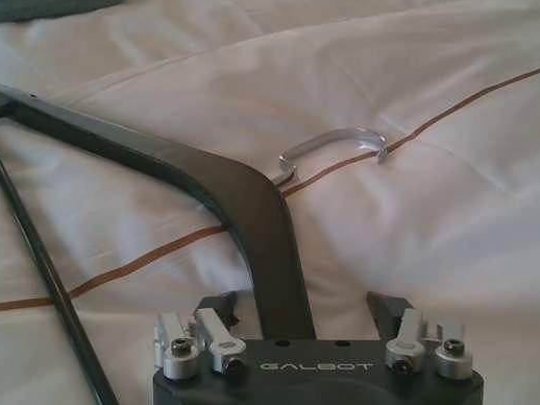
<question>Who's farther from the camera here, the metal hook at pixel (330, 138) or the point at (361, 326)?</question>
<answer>The farther one is the metal hook at pixel (330, 138).</answer>
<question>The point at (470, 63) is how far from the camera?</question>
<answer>It's about 35.6 cm away.</answer>
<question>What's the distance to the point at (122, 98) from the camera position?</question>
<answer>It's about 32.5 cm away.</answer>
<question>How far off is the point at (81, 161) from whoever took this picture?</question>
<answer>Approximately 28.1 cm.</answer>
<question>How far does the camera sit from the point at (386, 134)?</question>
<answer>It's 29.9 cm away.</answer>
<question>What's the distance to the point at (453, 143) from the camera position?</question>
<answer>Looks like 28.6 cm.</answer>
